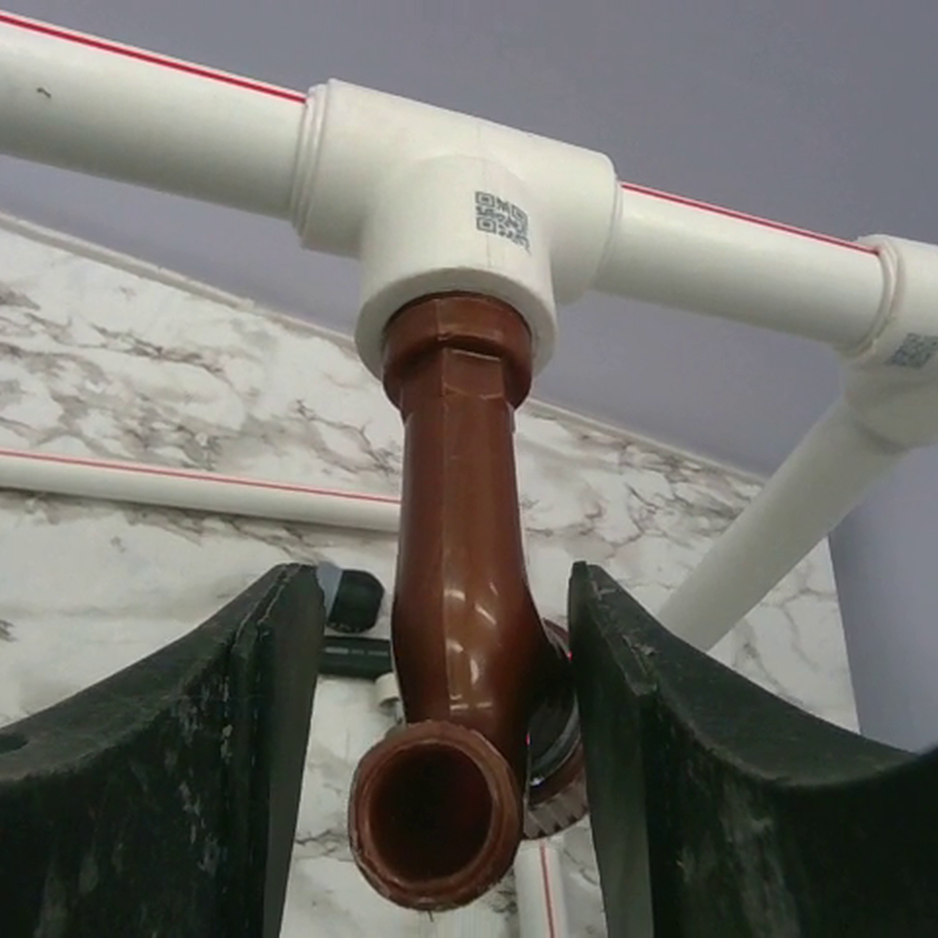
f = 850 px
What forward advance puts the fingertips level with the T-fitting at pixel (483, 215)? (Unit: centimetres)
Estimated 5.3 centimetres.
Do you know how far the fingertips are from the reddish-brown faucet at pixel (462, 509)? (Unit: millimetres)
I estimate 25 millimetres.
